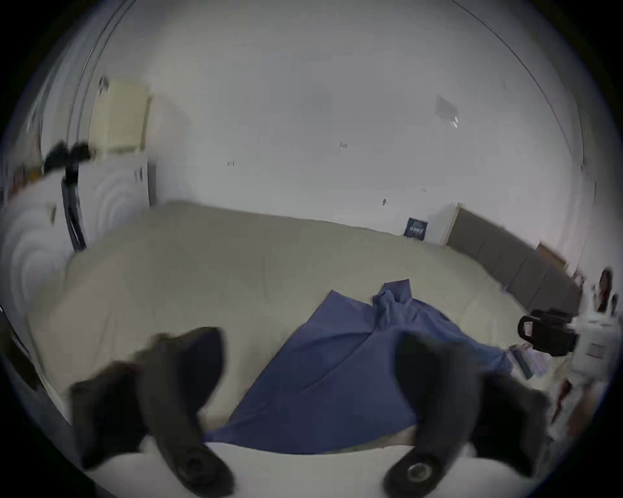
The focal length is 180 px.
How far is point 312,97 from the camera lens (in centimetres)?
79.8

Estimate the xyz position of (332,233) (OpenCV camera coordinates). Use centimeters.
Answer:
(10.0, -8.0, 90.9)

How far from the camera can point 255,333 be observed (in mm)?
326

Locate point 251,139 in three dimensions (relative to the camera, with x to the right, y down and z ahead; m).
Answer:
(-0.348, -0.635, 0.898)

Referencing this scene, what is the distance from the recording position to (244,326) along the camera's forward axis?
1.100 feet

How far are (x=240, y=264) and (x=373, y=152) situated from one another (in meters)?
0.95

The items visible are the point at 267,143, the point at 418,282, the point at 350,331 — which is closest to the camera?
the point at 350,331

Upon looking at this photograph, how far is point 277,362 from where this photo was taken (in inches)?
11.00

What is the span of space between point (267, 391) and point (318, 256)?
479 millimetres

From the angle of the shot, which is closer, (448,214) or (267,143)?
(267,143)

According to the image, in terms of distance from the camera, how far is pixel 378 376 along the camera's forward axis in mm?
273

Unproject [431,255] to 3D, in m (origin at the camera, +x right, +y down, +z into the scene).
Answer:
(0.658, 0.033, 0.875)

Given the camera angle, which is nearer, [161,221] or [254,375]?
[254,375]

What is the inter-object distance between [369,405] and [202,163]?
4.350 feet

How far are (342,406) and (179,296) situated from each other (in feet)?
1.33

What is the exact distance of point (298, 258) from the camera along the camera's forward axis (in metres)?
0.62

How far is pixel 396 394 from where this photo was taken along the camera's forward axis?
0.24 metres

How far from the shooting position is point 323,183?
1031 millimetres

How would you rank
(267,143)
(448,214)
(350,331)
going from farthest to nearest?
(448,214) → (267,143) → (350,331)

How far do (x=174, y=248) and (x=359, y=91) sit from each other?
1.20m

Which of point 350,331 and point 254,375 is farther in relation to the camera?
point 350,331

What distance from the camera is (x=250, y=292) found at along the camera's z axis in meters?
0.43

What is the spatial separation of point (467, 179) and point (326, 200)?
1114 mm
